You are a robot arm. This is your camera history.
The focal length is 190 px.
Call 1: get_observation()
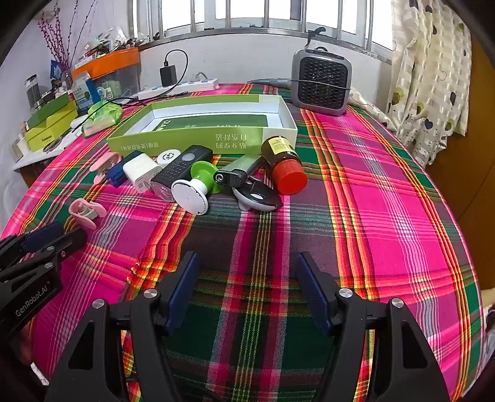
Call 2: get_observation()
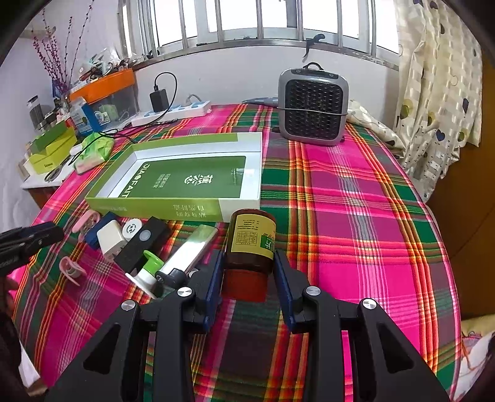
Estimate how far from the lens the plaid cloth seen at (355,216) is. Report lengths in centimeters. Roughly 19.1 centimetres.
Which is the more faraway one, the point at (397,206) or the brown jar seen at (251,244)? The point at (397,206) is the more distant one.
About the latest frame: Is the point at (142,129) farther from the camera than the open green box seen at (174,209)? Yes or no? Yes
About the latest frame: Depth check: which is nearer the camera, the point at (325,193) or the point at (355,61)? Should be the point at (325,193).
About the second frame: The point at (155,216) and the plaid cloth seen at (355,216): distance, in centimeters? Around 23.0 centimetres.
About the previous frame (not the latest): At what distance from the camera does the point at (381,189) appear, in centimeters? 17.5 centimetres or so.
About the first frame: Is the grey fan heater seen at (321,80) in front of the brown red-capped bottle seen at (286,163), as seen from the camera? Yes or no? No
